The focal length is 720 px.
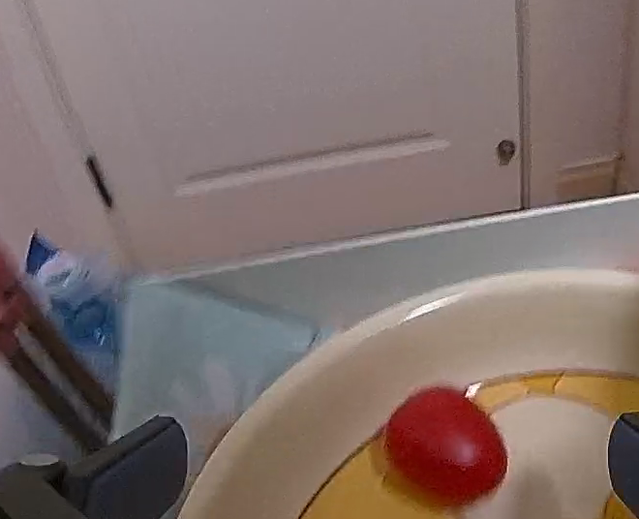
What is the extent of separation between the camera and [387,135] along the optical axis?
123.5 cm

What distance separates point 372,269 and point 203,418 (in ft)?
0.24

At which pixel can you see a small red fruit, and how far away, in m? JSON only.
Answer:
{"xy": [445, 446], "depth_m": 0.185}

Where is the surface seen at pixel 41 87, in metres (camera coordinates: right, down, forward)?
(-0.466, -0.281, 1.115)

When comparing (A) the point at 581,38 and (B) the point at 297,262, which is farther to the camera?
(A) the point at 581,38

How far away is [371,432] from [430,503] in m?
0.03

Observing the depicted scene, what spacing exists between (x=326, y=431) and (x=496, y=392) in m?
0.05

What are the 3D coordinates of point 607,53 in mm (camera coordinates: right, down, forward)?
(487, -356, 1133)

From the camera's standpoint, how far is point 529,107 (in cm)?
120.9

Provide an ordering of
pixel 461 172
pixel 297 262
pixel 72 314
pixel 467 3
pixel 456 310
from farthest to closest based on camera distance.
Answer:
pixel 461 172, pixel 467 3, pixel 72 314, pixel 297 262, pixel 456 310

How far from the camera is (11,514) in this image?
3.27 inches

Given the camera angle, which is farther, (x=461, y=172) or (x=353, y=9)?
(x=461, y=172)

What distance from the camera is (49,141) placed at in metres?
1.18

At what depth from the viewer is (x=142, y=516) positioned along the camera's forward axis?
126 millimetres

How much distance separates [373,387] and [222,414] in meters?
0.04

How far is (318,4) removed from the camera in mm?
1059

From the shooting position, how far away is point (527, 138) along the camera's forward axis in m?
1.25

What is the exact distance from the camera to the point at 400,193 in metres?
1.33
